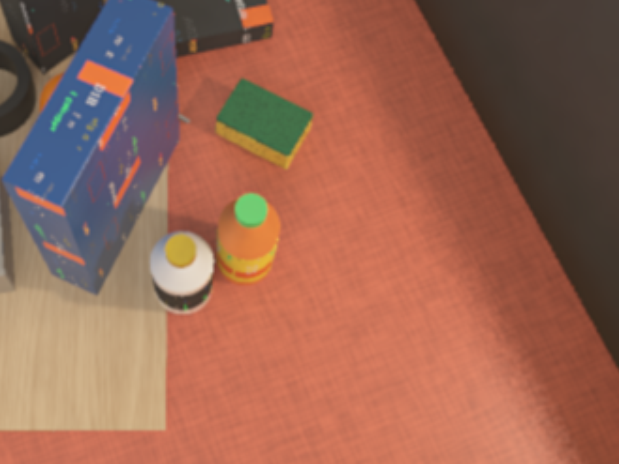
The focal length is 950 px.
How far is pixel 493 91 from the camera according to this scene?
119.4cm

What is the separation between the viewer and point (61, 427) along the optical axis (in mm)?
949

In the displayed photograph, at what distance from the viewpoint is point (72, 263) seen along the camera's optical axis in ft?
2.97

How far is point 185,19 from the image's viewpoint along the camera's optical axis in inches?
42.22

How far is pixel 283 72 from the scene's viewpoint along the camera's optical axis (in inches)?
43.56

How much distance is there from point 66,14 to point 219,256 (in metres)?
0.32

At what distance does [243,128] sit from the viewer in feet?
3.39

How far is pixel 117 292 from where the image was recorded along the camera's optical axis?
1.00 meters

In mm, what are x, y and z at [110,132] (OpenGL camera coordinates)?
(-166, 83, -777)

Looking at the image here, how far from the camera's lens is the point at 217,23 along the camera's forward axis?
107.5cm

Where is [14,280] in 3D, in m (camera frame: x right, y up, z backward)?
(-0.312, -0.053, -0.983)

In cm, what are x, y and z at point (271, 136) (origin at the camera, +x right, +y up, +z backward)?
(-4.1, 10.5, -103.5)

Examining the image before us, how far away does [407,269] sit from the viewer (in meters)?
1.04
